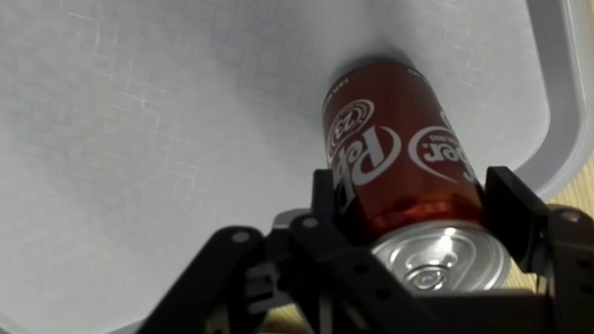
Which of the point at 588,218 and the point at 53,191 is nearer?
the point at 588,218

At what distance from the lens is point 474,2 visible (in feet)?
0.668

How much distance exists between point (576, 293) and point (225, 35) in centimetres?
17.6

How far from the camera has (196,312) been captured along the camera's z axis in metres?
0.094

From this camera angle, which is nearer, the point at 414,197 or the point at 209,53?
the point at 414,197

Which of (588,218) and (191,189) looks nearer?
(588,218)

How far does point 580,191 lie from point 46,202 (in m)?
0.319

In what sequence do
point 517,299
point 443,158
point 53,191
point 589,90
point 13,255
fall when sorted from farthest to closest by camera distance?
point 13,255 → point 53,191 → point 589,90 → point 443,158 → point 517,299

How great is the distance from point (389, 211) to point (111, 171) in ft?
0.575

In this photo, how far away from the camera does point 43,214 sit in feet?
0.879

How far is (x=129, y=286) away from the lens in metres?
0.303

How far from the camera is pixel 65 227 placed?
0.274 metres

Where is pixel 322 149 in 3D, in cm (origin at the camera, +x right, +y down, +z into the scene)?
(1.4, -1.0, 24.6)

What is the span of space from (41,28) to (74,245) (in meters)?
0.134

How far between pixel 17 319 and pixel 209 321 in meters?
0.294

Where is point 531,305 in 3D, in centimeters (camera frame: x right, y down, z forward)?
(5.0, 3.0, 9.2)

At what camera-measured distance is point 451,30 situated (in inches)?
8.30

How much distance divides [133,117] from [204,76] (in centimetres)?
4.4

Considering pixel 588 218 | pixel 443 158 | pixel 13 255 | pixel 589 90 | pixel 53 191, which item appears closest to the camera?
pixel 588 218

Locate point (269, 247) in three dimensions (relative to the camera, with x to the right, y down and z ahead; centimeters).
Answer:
(-0.7, 2.2, 12.3)

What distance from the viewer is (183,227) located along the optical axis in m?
0.275

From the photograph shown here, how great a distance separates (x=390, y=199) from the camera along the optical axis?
0.137m

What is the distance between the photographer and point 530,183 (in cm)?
25.0
